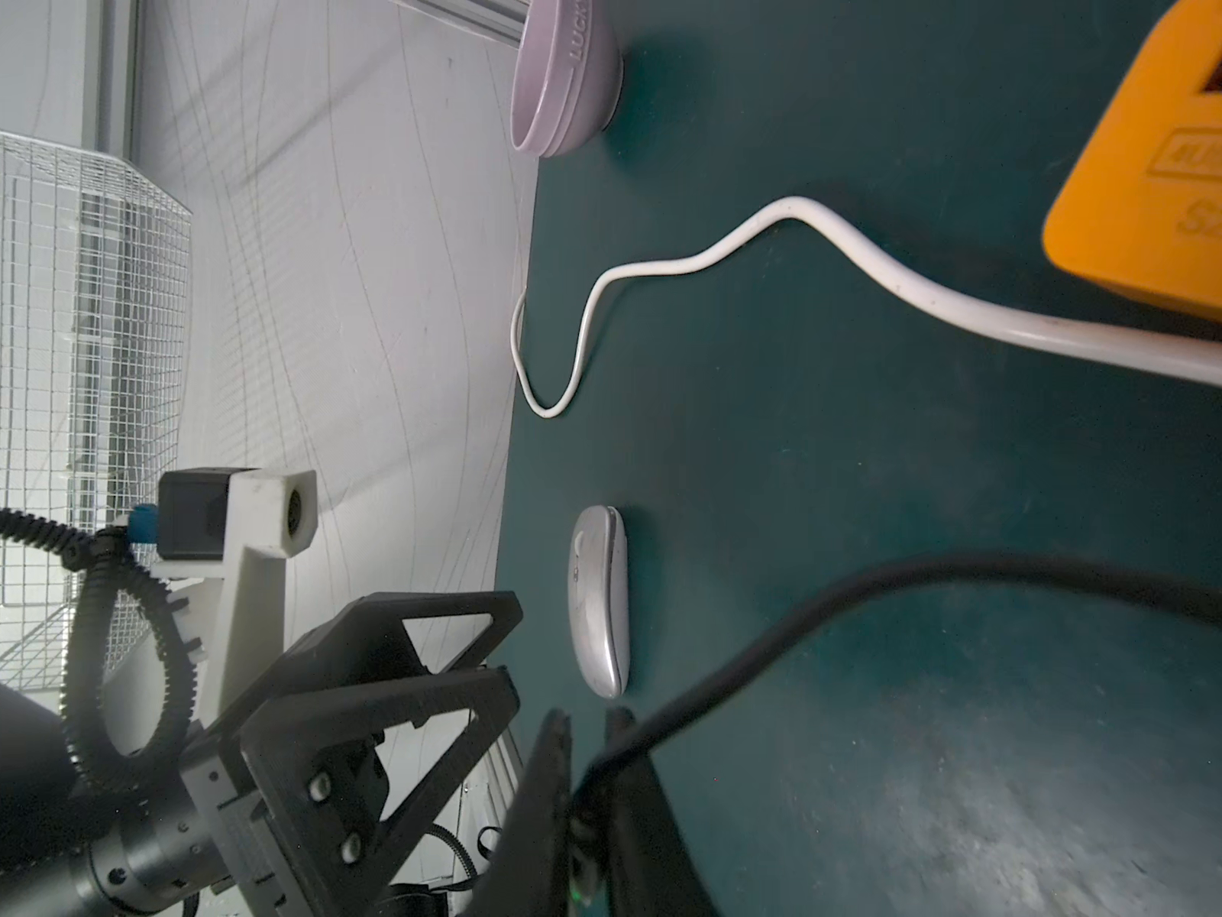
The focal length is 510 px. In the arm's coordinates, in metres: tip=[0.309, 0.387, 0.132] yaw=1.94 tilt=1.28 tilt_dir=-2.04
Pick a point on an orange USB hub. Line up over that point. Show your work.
Orange USB hub: at (1171, 221)
Where the gripper would land: (986, 711)
Gap right in the image ≈ 0.070 m
Gap up in the image ≈ 0.087 m
Image right, in the arm's axes = (cos(yaw), sin(yaw)) = (cos(1.94), sin(1.94)) = (-0.361, 0.933)
Image up, in the arm's axes = (-sin(yaw), cos(yaw)) = (-0.933, -0.361)
Move = gap right × image right + gap up × image up = 0.070 × (-0.361, 0.933) + 0.087 × (-0.933, -0.361) = (-0.106, 0.034) m
Target = tip + move = (0.309, 0.387) + (-0.106, 0.034) = (0.203, 0.421) m
Distance to move = √((-0.106)² + 0.034²) = 0.111 m
Lined up before the move (within 0.02 m)? 0.111 ≥ 0.02, so no
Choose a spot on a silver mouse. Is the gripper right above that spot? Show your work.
Silver mouse: at (596, 545)
Where the gripper would land: (986, 711)
Gap right in the image ≈ -0.194 m
Gap up in the image ≈ 0.067 m
Image right, in the arm's axes = (cos(yaw), sin(yaw)) = (cos(1.94), sin(1.94)) = (-0.361, 0.933)
Image up, in the arm's axes = (-sin(yaw), cos(yaw)) = (-0.933, -0.361)
Move = gap right × image right + gap up × image up = -0.194 × (-0.361, 0.933) + 0.067 × (-0.933, -0.361) = (0.008, -0.205) m
Target = tip + move = (0.309, 0.387) + (0.008, -0.205) = (0.317, 0.182) m
Distance to move = √(0.008² + (-0.205)²) = 0.205 m
Lined up (within 0.02 m)? 0.205 ≥ 0.02, so no
